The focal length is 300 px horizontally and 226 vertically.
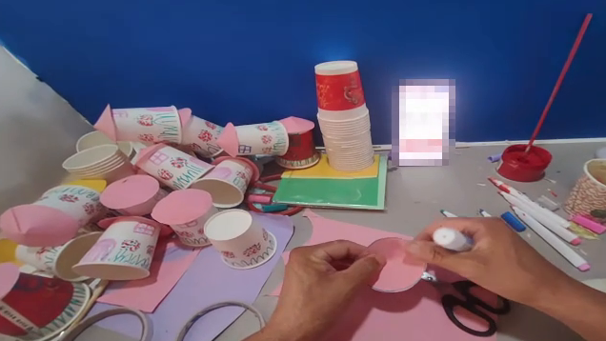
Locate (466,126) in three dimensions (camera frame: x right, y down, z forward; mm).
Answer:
(265, -96, 465)

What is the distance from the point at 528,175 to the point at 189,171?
18.38 inches

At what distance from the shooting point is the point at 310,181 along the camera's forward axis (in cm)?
46.8

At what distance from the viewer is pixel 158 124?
41.1 centimetres

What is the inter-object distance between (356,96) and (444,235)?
0.848 ft

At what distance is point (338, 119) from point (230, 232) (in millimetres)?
232

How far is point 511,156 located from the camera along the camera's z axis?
407 mm

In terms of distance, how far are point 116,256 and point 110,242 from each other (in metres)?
0.025

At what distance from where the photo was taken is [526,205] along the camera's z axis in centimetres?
36.1

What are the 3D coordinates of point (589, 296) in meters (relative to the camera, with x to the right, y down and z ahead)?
(0.202, 0.119, 0.189)

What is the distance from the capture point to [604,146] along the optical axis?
1.452ft

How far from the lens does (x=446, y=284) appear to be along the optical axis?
29.9 centimetres

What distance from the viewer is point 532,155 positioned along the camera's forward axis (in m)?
0.402

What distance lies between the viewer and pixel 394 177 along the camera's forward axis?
1.484 ft

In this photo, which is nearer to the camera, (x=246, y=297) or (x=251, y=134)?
(x=246, y=297)

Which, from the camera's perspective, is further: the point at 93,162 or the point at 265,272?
the point at 93,162

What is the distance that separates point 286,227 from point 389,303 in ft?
0.552

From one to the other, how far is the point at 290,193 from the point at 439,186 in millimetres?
218

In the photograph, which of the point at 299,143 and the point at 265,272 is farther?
the point at 299,143

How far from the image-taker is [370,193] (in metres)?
0.441

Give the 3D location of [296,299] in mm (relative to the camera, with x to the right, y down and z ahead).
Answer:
(-4, 135, 239)
